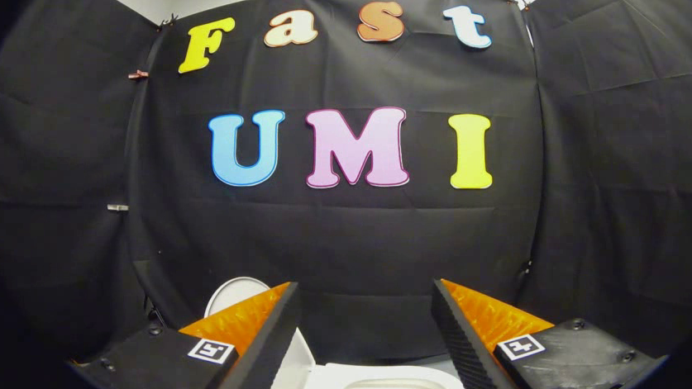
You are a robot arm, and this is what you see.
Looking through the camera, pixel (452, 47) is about 0.85 m away.
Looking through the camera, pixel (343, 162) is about 0.95 m away.
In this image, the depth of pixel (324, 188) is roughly 0.97 m.
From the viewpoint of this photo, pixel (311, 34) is 0.95 m away.
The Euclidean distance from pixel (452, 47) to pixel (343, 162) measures 0.70 m.
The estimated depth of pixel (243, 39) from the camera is 0.99 m.
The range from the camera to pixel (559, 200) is 0.75 m.
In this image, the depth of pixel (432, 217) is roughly 0.92 m.
